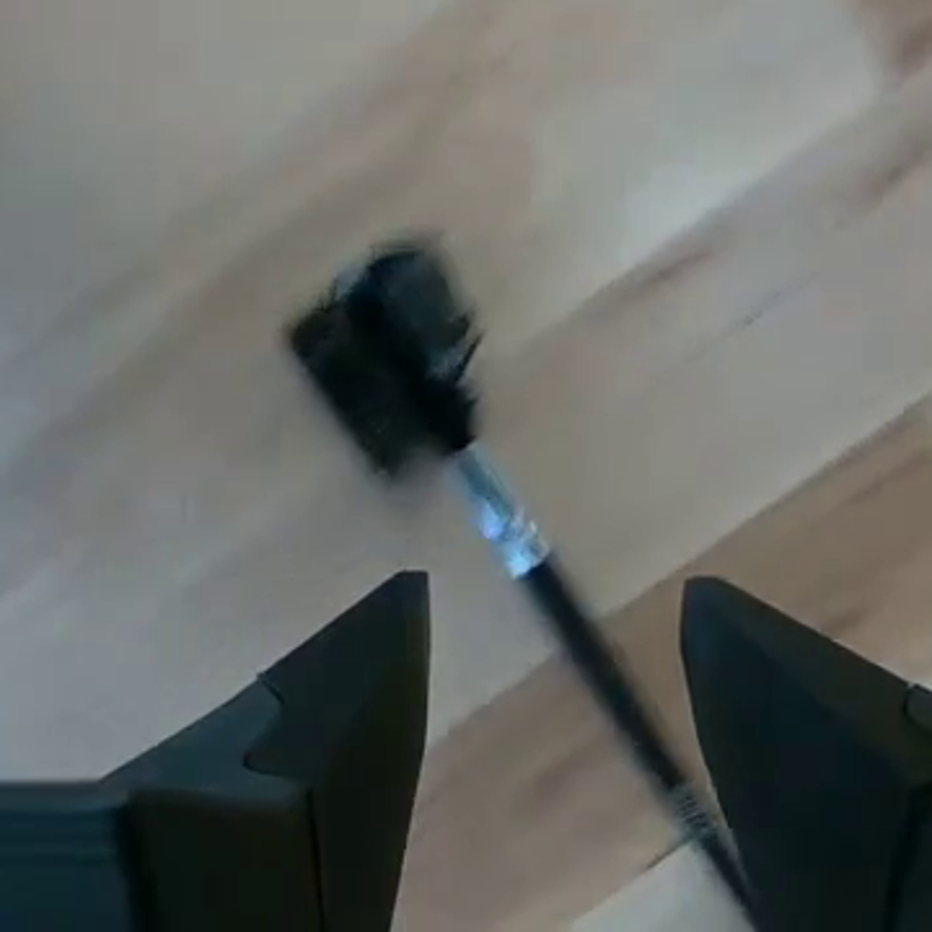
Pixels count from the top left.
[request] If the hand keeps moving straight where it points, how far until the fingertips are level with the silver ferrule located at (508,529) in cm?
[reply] Roughly 2.2 centimetres.
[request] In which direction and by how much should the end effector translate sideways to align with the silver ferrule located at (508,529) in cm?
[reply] Left 0.8 centimetres.
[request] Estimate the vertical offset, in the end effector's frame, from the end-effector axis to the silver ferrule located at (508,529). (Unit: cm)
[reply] Up 0.4 centimetres.
